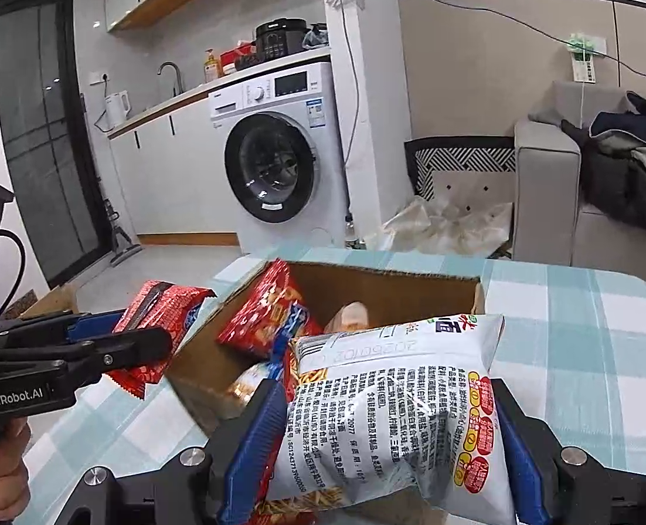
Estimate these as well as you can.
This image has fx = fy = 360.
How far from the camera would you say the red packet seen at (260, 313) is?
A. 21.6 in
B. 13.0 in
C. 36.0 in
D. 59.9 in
B.

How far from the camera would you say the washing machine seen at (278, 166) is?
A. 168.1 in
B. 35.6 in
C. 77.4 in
C.

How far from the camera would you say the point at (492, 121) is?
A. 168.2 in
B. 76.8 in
B.

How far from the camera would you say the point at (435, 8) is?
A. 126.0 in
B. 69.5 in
B.

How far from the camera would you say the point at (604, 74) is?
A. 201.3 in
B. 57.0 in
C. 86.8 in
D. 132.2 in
B.

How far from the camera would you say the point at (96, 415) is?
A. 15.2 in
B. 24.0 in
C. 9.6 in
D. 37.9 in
A.

